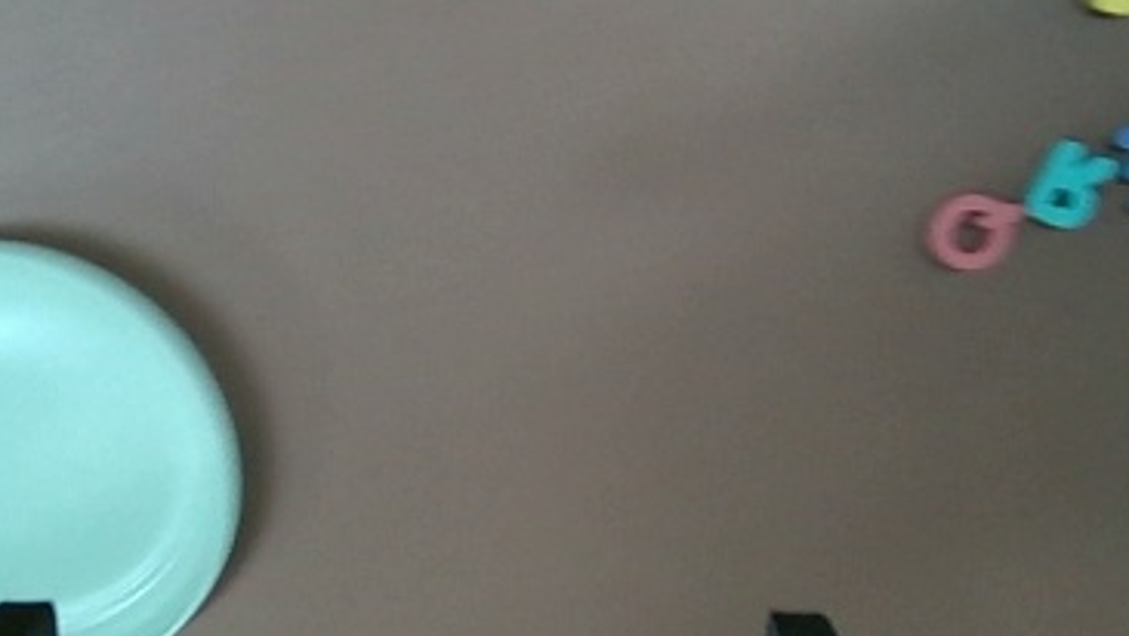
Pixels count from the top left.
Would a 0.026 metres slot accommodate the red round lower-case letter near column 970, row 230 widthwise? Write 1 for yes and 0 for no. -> 0
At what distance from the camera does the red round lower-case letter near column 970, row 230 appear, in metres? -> 0.500 metres, roughly.
